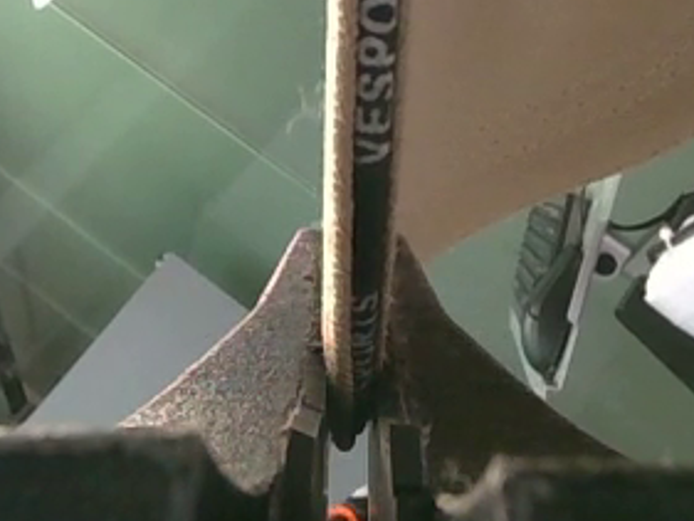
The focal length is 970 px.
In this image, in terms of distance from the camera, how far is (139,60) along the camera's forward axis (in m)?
1.942

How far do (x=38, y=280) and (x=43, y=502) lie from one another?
12.562 ft

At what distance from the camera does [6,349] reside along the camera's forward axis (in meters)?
4.775

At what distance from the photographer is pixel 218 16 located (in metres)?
1.664

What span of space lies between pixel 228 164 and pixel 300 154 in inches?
10.12

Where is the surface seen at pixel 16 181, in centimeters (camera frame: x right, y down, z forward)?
(-101.6, -24.7, 297.0)

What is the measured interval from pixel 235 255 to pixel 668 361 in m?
1.910

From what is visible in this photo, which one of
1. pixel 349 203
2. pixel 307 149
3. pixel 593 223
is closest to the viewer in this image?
pixel 349 203

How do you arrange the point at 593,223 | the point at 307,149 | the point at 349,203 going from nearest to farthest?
the point at 349,203
the point at 593,223
the point at 307,149

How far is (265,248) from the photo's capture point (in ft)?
7.557

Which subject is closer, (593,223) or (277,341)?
(277,341)

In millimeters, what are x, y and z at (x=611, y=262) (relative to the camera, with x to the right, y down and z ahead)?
(253, 1, 927)

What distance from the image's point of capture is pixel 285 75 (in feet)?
5.563

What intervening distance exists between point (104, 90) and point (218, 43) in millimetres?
502

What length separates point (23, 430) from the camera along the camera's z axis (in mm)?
38

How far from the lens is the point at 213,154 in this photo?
2076 millimetres

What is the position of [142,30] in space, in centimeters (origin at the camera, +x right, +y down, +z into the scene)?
(-40.0, -44.8, 184.7)

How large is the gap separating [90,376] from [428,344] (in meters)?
2.249

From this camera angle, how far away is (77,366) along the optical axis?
226.2 centimetres

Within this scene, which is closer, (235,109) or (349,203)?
(349,203)

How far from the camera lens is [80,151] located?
249.4cm

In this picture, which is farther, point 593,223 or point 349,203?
point 593,223
